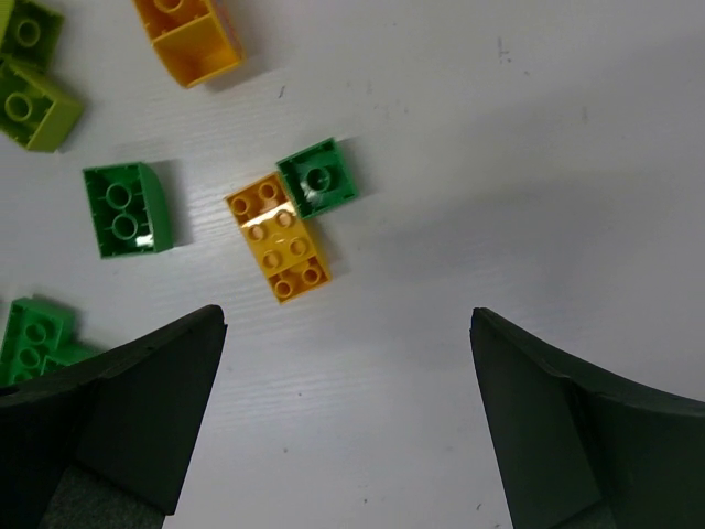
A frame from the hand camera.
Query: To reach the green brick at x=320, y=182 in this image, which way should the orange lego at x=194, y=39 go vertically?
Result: down
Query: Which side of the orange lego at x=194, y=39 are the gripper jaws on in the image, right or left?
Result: right
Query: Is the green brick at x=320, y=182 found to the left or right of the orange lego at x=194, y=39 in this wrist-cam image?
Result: right
